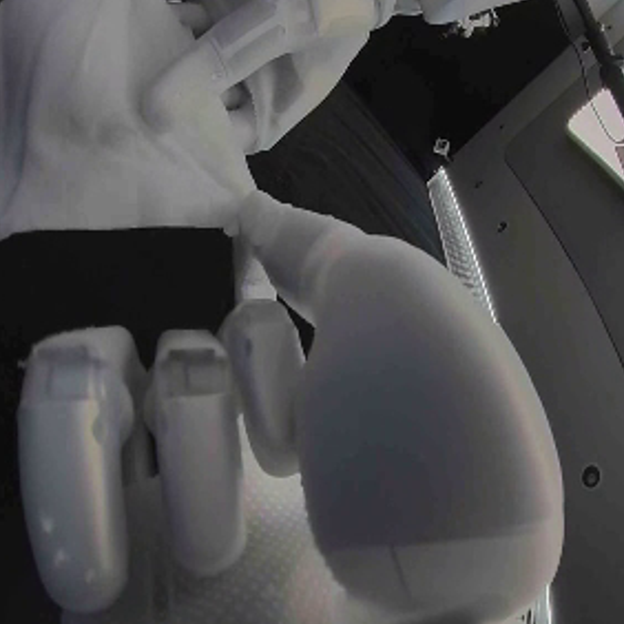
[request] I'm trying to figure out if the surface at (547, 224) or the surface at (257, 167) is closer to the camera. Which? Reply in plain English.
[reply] The surface at (257, 167) is in front.
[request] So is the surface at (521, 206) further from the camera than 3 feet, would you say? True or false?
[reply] True
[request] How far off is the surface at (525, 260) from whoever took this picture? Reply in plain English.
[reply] The depth is 5.5 feet.
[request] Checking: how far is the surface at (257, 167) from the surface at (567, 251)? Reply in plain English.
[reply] About 5.9 feet apart.
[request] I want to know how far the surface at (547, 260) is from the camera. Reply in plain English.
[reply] That's 5.0 feet.
